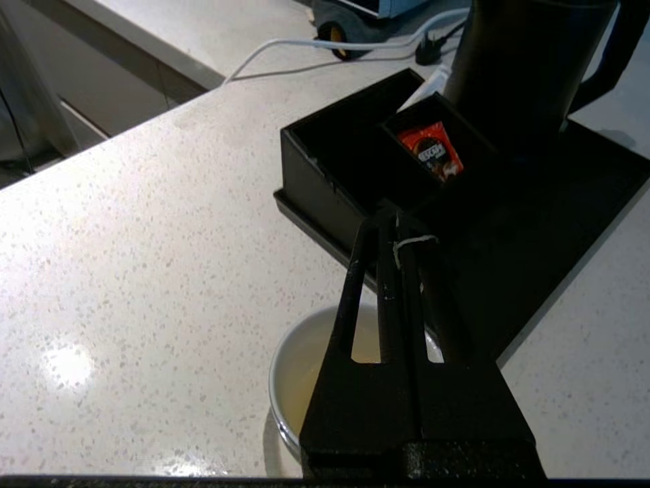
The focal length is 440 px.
I need the depth offset of the surface at (166, 333) relative to the surface at (269, 438), please. (in inches)
1.9
What's the z-distance of the surface at (13, 42) from the camera in inches?
48.0
how much further back is the surface at (59, 82) compared to the surface at (246, 118)
(in inches)
25.5
